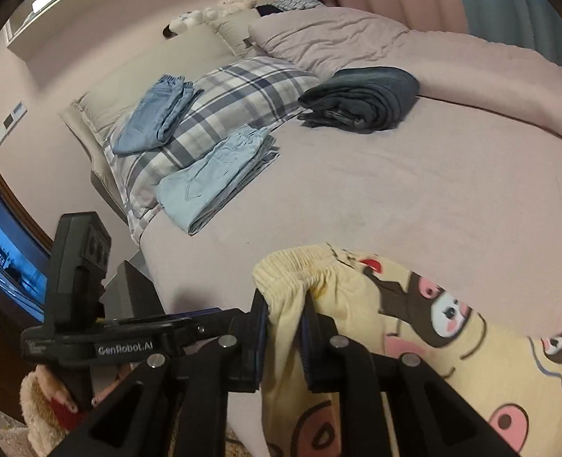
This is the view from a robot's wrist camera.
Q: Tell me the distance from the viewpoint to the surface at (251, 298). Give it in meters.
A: 0.242 meters.
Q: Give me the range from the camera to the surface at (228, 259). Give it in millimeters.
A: 301 millimeters.
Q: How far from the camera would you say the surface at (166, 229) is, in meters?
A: 0.426 meters.
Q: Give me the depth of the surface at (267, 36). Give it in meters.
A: 0.638 meters.
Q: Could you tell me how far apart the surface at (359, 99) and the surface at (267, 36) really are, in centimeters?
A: 56.9 centimeters.
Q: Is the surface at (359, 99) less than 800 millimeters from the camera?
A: Yes.
